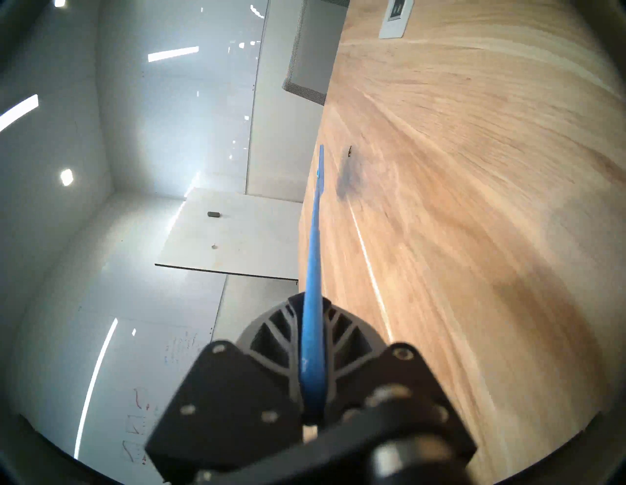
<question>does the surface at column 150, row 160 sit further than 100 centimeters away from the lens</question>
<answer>yes</answer>
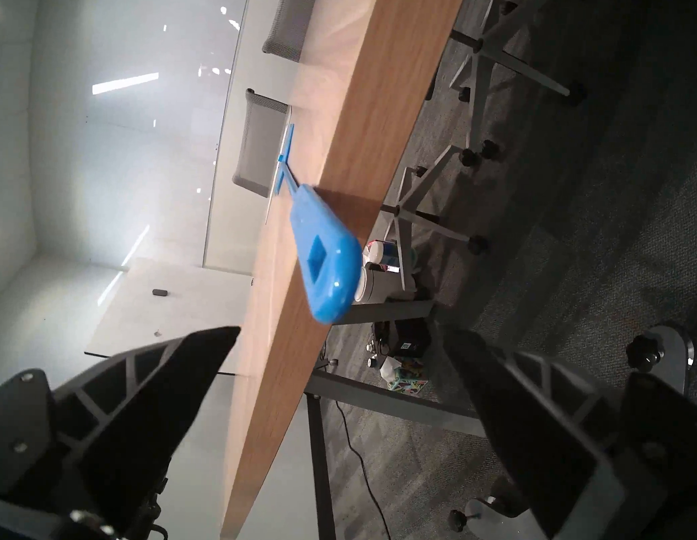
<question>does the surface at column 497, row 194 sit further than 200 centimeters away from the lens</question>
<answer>no</answer>
